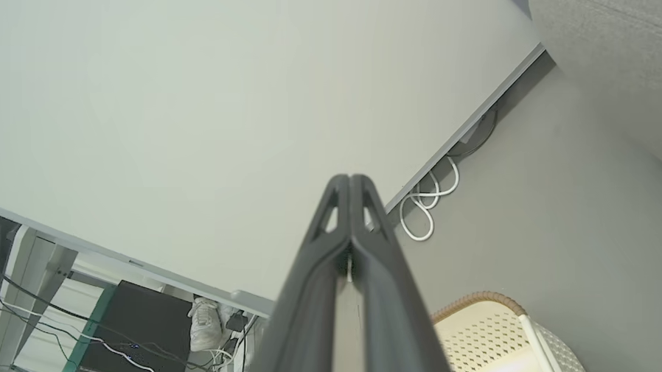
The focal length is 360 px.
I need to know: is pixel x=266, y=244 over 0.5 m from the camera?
yep
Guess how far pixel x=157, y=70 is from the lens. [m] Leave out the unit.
0.621
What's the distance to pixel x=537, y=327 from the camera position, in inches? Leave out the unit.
14.5
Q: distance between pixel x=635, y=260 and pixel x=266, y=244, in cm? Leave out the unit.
70.6
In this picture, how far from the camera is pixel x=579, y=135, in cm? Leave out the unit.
57.3
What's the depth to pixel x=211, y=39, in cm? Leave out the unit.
59.5
